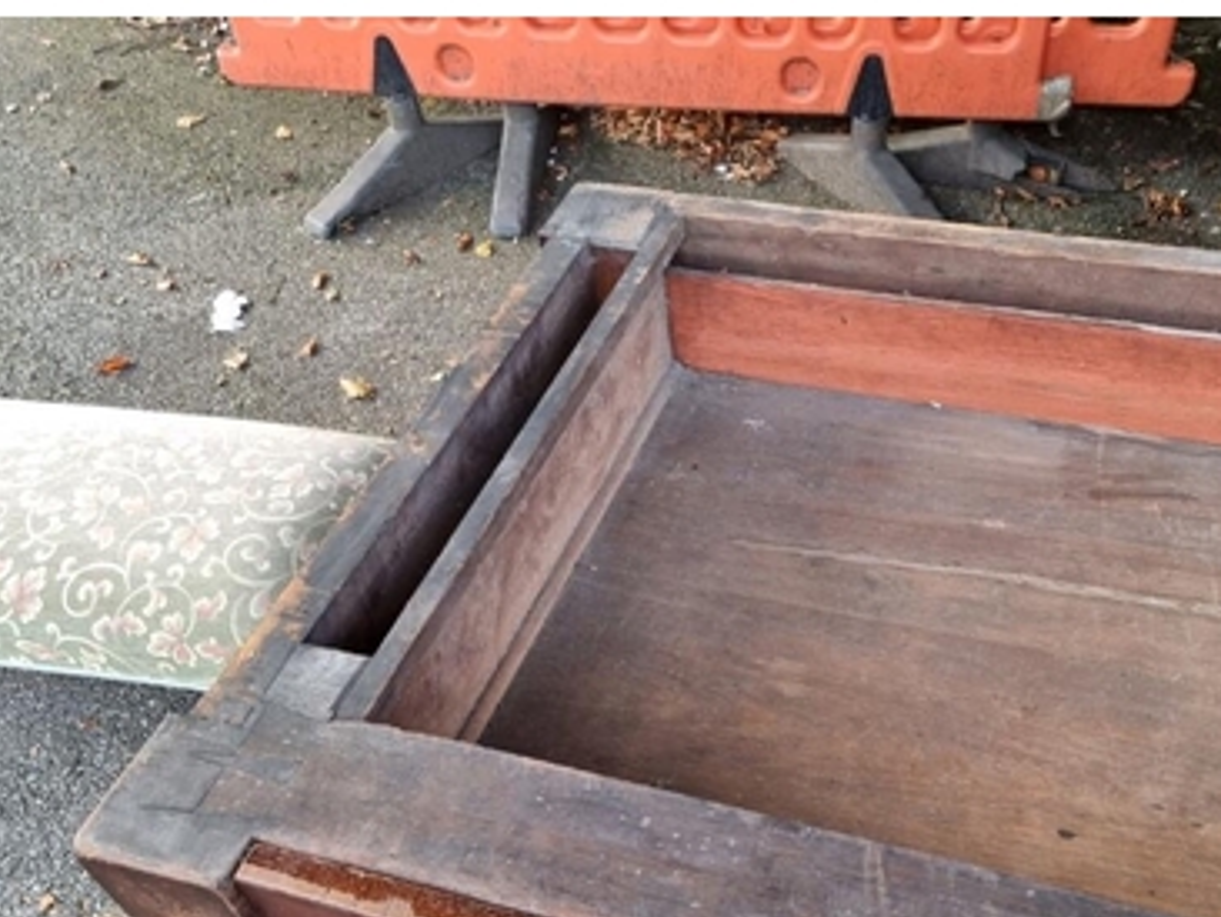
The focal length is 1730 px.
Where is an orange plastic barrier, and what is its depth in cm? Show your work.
Pixel: (675, 58)
Opposite edges: (221, 51), (1169, 31)
Apparent size = sqrt((1169 - 221)**2 + (51 - 31)**2) = 948 px
Real size ~ 179.6 cm
Depth = focal length * real size / apparent size = 1730 * 179.6 / 948 = 327.8 cm
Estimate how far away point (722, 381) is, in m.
1.951
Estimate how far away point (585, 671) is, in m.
1.715
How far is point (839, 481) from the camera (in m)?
1.850
